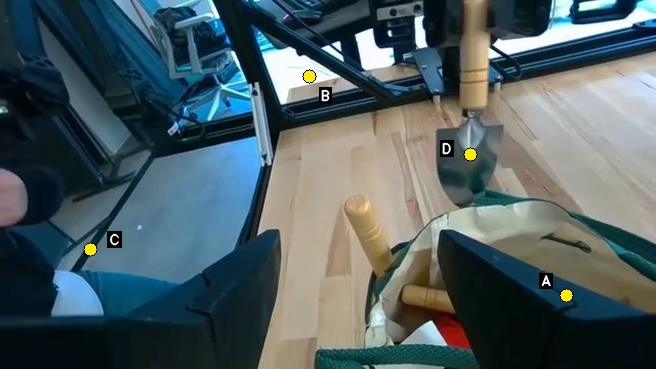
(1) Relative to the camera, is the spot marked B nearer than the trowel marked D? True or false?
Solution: False
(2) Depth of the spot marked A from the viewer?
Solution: 64 mm
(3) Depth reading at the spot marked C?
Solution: 1797 mm
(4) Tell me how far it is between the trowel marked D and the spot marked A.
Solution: 190 mm
